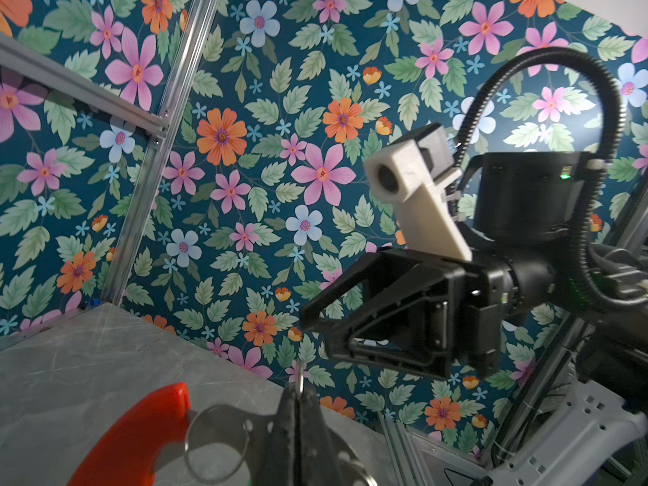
Q1. Estimate depth: the point at (414, 414). Reply in plain English.
A1. Somewhere near 711 millimetres.

Q2. For the point at (408, 114) and the point at (17, 231), how much farther from the camera is the first? Reply in plain English.
A2. About 245 millimetres further away.

Q3. Is the point at (560, 79) at a shallower depth than the point at (365, 265)?
A3. No

Q4. please estimate depth for the point at (235, 153)
Reply in plain English.
A4. Around 618 millimetres.

Q5. How far back from the lens is the point at (352, 457)? Reply in plain English.
A5. It's about 72 millimetres away.

Q6. dist the point at (352, 457) to the point at (17, 231)? Reply in plain English.
A6. I get 562 millimetres.

